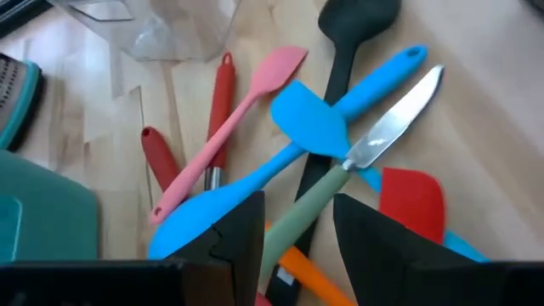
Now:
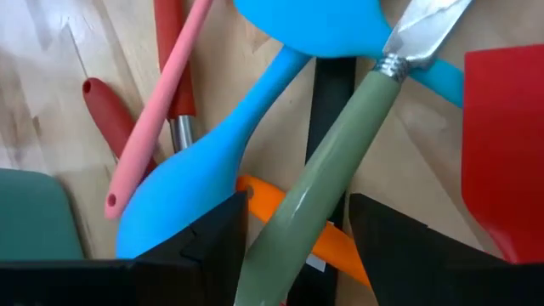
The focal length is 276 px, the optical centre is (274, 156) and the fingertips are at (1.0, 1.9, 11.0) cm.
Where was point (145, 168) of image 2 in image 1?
[184, 196]
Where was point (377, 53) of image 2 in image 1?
[342, 157]
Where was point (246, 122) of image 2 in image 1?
[259, 182]
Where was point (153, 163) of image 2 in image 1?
[188, 194]
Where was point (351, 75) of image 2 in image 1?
[327, 165]
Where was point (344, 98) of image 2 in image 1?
[320, 176]
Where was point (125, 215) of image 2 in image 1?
[164, 224]
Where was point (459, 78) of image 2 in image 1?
[376, 179]
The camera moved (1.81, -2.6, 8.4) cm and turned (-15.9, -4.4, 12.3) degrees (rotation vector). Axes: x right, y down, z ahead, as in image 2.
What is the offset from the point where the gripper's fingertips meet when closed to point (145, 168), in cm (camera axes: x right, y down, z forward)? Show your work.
Same point in image 1: (184, 196)
Lens distortion: small
Without the rotation = (184, 196) rotated by (15.9, 4.4, -12.3) degrees = (210, 135)
Disparity in x = 210 − 145 = 65 px
Pixels from centre = 210 − 274 = -64 px
Depth = (focal length × move right − pixels from centre × move ahead) ÷ disparity = (276 × 1.81 − (-64) × 8.4) ÷ 65 = (499.56 − (-537.6)) ÷ 65 = 1037.16 ÷ 65 = 16.0 cm
Right of the camera = (x − centre x) × depth ÷ focal length = (145 − 274) × 16.0 ÷ 276 = -7.5 cm
Down from the camera = (y − centre y) × depth ÷ focal length = (168 − 156) × 16.0 ÷ 276 = 0.7 cm
Offset = (right, down, depth) − fingertips = (-7.5, 0.7, 16.0) − (1.0, 1.9, 11.0) = (-8.5, -1.2, 5.0) cm
Between the fingers? no
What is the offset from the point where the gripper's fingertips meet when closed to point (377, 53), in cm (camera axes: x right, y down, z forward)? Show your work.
Same point in image 1: (342, 157)
Lens distortion: small
Without the rotation = (342, 157) rotated by (15.9, 4.4, -12.3) degrees = (359, 60)
Disparity in x = 359 − 377 = -18 px
Pixels from centre = 359 − 274 = 85 px
Depth = (focal length × move right − pixels from centre × move ahead) ÷ disparity = (276 × 1.81 − 85 × 8.4) ÷ (-18) = (499.56 − 714) ÷ (-18) = -214.44 ÷ (-18) = 11.9 cm
Right of the camera = (x − centre x) × depth ÷ focal length = (377 − 274) × 11.9 ÷ 276 = 4.4 cm
Down from the camera = (y − centre y) × depth ÷ focal length = (53 − 156) × 11.9 ÷ 276 = -4.4 cm
Offset = (right, down, depth) − fingertips = (4.4, -4.4, 11.9) − (1.0, 1.9, 11.0) = (3.4, -6.3, 0.9) cm
Between the fingers? no
